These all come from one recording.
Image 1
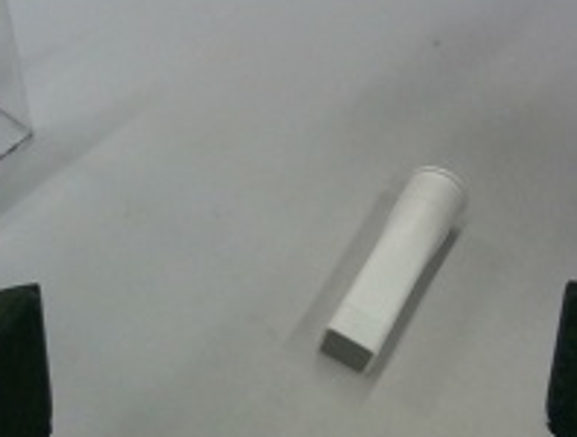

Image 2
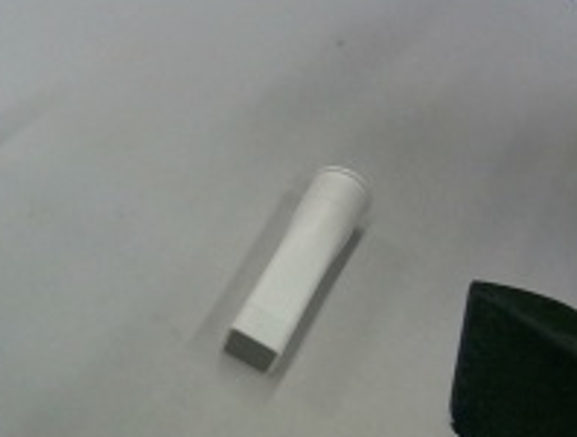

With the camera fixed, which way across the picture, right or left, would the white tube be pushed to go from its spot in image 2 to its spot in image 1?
right
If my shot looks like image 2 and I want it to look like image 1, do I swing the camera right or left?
left
